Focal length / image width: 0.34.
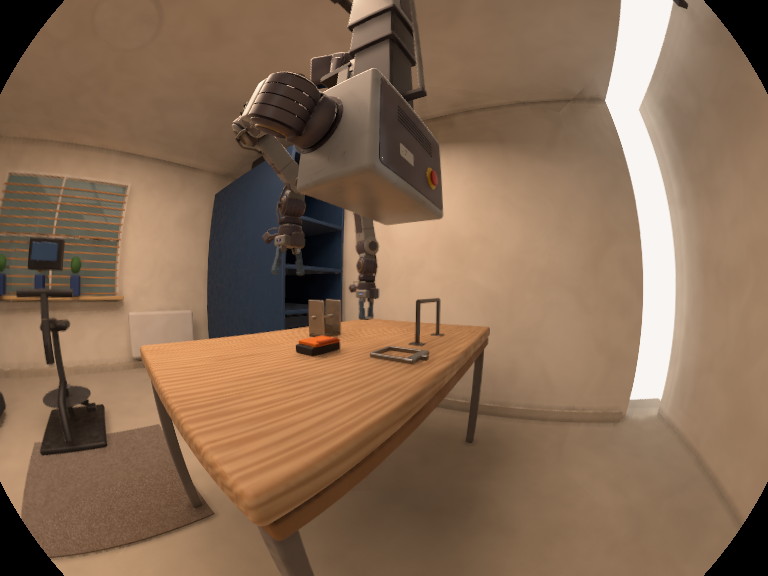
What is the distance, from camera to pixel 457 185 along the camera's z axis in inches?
78.96

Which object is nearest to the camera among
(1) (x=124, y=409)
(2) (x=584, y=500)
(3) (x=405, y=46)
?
(3) (x=405, y=46)

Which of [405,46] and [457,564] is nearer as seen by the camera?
[405,46]

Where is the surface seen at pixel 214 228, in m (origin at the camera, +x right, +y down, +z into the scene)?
(-2.151, -0.755, 2.746)

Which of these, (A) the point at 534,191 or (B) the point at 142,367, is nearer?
(A) the point at 534,191

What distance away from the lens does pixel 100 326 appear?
1.656 meters

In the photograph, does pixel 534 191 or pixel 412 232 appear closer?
pixel 534 191

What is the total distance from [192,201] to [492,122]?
12.040 ft

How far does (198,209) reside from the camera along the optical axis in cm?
280.7

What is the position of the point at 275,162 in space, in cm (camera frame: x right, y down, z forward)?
(-26.9, -31.2, 55.3)

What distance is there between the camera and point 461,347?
934 millimetres

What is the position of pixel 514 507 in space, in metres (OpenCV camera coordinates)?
(0.599, 1.008, 0.778)

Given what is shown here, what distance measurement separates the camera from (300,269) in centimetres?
69.3

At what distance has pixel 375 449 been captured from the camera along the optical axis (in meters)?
0.394

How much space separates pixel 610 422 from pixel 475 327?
144.0 cm

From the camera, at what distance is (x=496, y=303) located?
6.071 feet

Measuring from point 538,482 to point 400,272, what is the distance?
1.909 metres

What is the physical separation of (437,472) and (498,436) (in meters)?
0.575

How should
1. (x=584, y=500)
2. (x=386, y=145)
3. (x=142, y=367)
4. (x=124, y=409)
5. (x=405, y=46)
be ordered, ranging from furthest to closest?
1. (x=142, y=367)
2. (x=124, y=409)
3. (x=584, y=500)
4. (x=405, y=46)
5. (x=386, y=145)

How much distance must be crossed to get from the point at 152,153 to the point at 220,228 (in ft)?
4.852

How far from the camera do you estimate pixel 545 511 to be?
69.2 centimetres

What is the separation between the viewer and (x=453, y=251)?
80.07 inches

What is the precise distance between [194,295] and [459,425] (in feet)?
11.242
